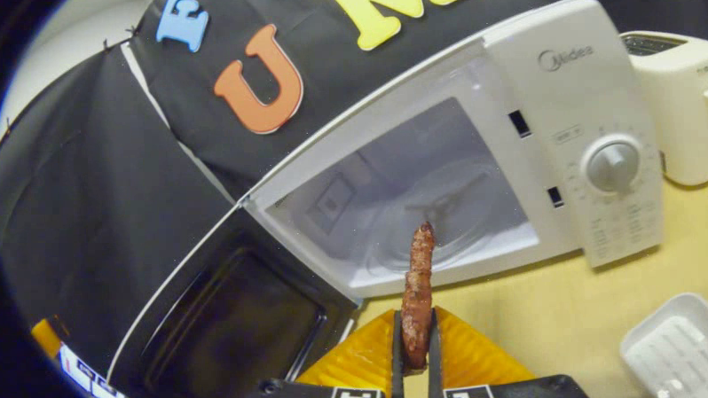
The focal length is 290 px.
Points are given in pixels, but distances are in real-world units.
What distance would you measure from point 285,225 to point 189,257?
13.2 cm

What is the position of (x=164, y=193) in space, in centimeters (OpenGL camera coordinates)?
(-64.2, 2.1, -79.1)

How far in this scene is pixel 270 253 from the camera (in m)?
0.341

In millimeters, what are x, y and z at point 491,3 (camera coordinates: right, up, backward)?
(275, 501, -429)

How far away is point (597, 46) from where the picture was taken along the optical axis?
89 mm

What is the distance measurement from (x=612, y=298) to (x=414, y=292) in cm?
21.7

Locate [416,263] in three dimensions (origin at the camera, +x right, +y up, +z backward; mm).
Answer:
(34, -41, -152)

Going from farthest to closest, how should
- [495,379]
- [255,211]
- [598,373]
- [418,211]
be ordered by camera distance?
1. [418,211]
2. [255,211]
3. [598,373]
4. [495,379]

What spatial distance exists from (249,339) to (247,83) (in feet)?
2.425

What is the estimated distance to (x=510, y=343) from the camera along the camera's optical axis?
227mm

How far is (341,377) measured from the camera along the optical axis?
78 millimetres

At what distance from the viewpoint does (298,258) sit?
1.183 ft

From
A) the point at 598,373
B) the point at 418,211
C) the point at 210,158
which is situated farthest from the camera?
the point at 210,158

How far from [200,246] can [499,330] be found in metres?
0.349

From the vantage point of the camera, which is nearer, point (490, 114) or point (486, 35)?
point (486, 35)

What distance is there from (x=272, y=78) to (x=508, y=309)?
2.581 feet

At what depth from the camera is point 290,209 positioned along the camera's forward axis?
367mm

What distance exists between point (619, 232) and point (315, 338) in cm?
36.5

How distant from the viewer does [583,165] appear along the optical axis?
0.454ft

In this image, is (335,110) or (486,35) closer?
(486,35)

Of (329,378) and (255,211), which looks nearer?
(329,378)

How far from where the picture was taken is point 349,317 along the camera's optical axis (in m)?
0.367

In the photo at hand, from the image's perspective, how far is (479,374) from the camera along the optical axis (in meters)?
0.071
